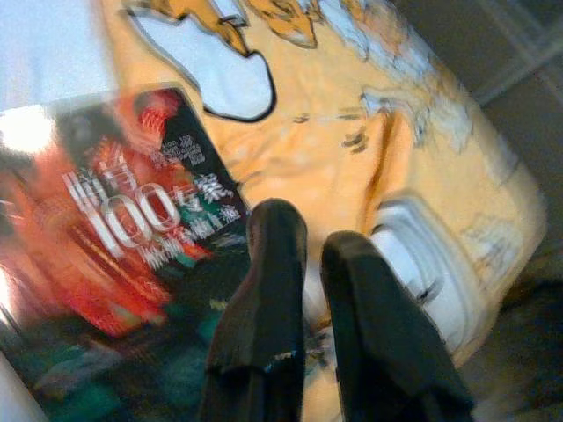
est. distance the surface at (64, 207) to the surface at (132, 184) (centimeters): 4
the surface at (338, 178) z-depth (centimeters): 28
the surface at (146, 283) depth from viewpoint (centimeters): 19
